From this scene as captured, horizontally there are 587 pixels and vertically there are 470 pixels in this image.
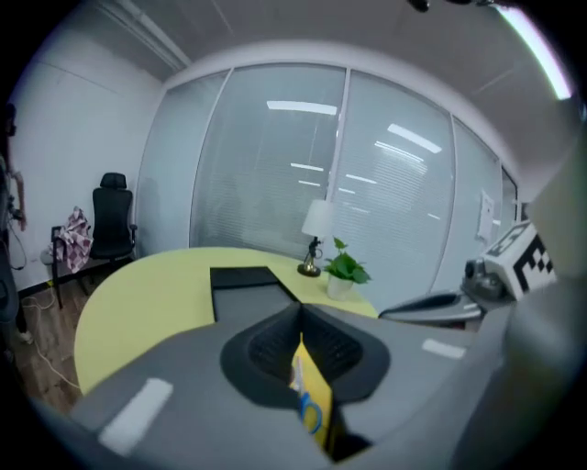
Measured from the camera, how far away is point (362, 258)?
0.919 meters

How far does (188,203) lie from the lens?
3.283 feet

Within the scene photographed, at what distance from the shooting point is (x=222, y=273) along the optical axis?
378 millimetres

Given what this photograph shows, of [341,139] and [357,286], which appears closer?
[341,139]

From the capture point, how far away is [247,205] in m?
0.959

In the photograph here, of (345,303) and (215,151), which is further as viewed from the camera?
(215,151)

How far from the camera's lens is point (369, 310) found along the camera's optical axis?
443 mm

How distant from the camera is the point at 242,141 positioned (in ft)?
2.947

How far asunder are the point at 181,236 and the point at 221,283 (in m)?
1.116

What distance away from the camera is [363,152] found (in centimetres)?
82.7

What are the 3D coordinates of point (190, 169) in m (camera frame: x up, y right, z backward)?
(0.567, -0.916, -0.961)

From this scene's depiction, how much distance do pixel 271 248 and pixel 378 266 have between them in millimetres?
788

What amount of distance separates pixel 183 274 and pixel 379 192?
1.174 meters

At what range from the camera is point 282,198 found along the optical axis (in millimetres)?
930

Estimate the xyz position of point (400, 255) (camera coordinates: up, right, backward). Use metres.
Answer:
(-0.157, 0.778, -0.885)

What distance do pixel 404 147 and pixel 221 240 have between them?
1585mm

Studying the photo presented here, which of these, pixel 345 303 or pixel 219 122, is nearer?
pixel 345 303
